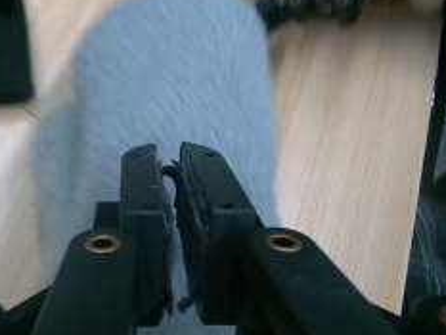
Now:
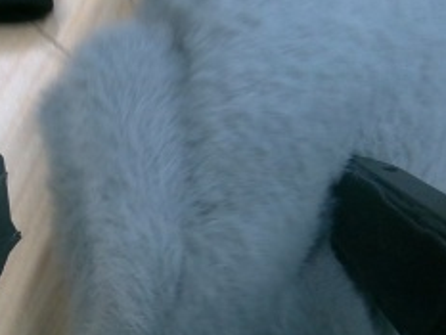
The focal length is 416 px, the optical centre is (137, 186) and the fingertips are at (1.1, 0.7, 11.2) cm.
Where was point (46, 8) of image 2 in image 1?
[27, 94]
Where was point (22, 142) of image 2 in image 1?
[11, 180]
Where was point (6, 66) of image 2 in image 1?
[3, 132]
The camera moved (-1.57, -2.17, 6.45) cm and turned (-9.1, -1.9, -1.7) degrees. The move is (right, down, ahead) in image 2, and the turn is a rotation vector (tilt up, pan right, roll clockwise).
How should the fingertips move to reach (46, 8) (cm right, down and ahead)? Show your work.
Same point in image 1: (27, 94)
Lens distortion: small, but there's too little parallax to triangulate reliably
Depth ≈ 13.6 cm
Right of the camera = (x − centre x) × depth / focal length = (46 − 137) × 13.6 / 416 = -3.0 cm
Down from the camera = (y − centre y) × depth / focal length = (8 − 186) × 13.6 / 416 = -5.8 cm
Offset = (right, down, depth) − fingertips = (-3.0, -5.8, 13.6) − (1.1, 0.7, 11.2) = (-4.1, -6.5, 2.4) cm
Between the fingers? no
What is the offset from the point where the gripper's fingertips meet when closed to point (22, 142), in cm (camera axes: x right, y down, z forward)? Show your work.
Same point in image 1: (11, 180)
Lens distortion: small
Without the rotation = (11, 180) rotated by (9.1, 1.9, 1.7) degrees = (25, 110)
Parallax in y = 110 − 142 = -32 px
Pixels from centre = 110 − 186 = -76 px
Depth = (focal length × move down − pixels from centre × move ahead) / parallax = (416 × (-2.17) − (-76) × 6.45) / (-32) = (-902.72 − (-490.2)) / (-32) = -412.52 / (-32) = 12.9 cm
Right of the camera = (x − centre x) × depth / focal length = (22 − 137) × 12.9 / 416 = -3.6 cm
Down from the camera = (y − centre y) × depth / focal length = (142 − 186) × 12.9 / 416 = -1.4 cm
Offset = (right, down, depth) − fingertips = (-3.6, -1.4, 12.9) − (1.1, 0.7, 11.2) = (-4.7, -2.1, 1.7) cm
Between the fingers? no
